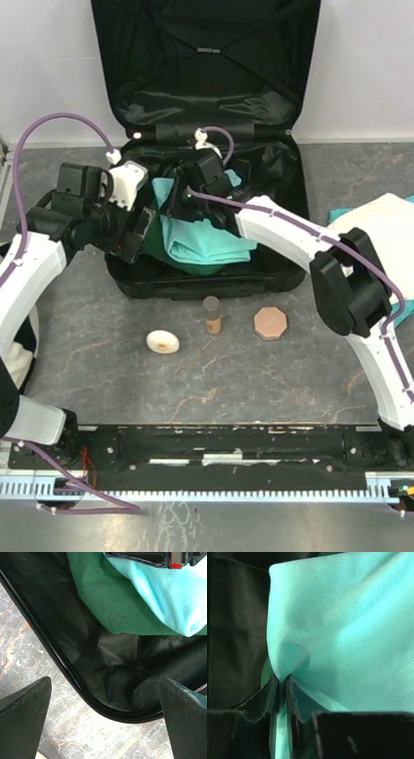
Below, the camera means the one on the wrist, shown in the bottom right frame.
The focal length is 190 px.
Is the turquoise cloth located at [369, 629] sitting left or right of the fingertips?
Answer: That's right.
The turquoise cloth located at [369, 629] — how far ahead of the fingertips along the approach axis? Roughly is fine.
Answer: 1in more.
